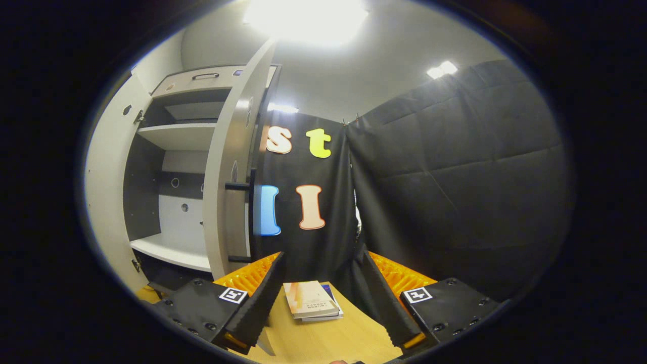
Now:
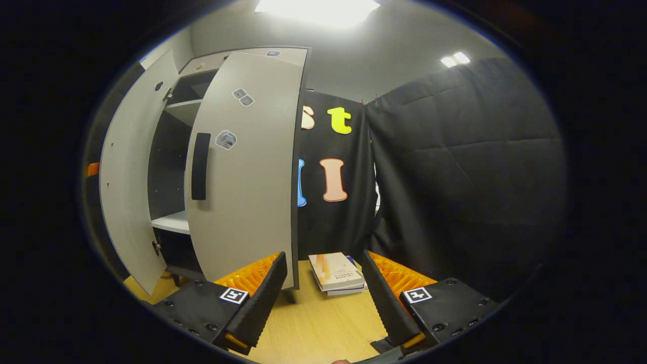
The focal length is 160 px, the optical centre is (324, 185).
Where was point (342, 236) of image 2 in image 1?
[320, 264]
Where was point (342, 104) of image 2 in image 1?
[322, 125]
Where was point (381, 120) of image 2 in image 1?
[362, 142]
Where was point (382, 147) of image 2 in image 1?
[362, 171]
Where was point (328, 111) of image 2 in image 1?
[307, 133]
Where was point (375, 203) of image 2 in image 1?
[355, 230]
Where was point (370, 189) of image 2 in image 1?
[350, 216]
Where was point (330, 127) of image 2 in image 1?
[308, 151]
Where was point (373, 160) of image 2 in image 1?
[353, 186]
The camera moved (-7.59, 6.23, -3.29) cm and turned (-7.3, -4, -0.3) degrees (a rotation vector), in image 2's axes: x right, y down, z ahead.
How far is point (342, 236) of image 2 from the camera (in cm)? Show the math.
Same point in image 1: (320, 264)
Lens distortion: too large to triangulate
Depth ≈ 98.0 cm
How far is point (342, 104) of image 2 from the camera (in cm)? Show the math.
Same point in image 1: (322, 125)
Lens distortion: too large to triangulate
Depth ≈ 108.9 cm
